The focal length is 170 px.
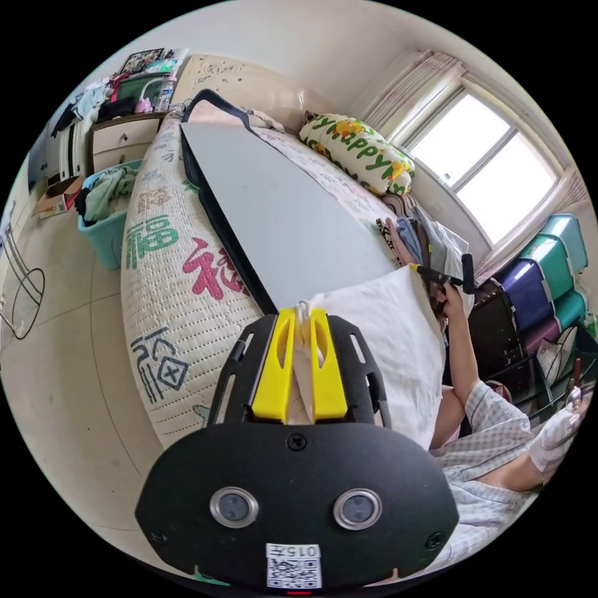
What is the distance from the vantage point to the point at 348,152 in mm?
1128

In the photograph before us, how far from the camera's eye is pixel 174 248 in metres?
0.210

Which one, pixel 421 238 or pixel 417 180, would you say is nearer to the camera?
pixel 421 238

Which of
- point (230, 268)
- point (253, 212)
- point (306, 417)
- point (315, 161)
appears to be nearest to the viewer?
point (306, 417)

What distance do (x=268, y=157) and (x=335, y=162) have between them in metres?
1.076

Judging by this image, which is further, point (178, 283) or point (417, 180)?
point (417, 180)

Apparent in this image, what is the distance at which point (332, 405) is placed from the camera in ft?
0.205

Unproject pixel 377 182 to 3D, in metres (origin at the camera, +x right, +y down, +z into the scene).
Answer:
(0.630, -1.024, 1.169)

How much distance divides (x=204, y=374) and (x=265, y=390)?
0.131 meters

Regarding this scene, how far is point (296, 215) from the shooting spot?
0.380 meters

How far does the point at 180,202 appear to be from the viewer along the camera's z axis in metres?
0.262

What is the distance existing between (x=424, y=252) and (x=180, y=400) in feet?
2.600

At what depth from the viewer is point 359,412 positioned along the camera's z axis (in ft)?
0.192

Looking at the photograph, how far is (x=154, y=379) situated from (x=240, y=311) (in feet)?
0.436

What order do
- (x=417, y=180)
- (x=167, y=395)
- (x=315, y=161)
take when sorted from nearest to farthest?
(x=167, y=395) → (x=315, y=161) → (x=417, y=180)

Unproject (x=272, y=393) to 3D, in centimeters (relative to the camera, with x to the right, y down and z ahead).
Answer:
(-1.2, 3.7, 6.7)

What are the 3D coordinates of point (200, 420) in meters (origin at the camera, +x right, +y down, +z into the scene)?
(-0.102, 0.116, 0.135)

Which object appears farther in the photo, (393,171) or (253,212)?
(393,171)

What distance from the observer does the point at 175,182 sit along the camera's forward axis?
0.282 metres

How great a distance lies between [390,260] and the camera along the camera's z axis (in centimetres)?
57.6

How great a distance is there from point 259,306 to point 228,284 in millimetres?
52

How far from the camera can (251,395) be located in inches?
2.58

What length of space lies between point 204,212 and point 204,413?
324 millimetres
